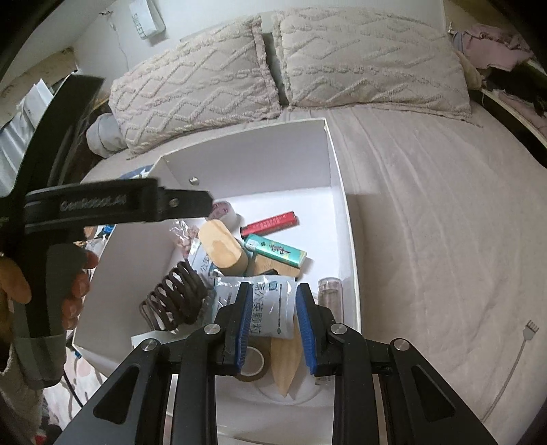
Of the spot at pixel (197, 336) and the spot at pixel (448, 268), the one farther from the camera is the spot at pixel (448, 268).
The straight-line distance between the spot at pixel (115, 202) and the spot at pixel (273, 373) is 178 millimeters.
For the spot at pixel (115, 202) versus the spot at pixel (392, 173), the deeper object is the spot at pixel (392, 173).
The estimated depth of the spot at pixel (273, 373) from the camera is 161 millimeters.
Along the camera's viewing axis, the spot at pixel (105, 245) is 187 millimeters out.
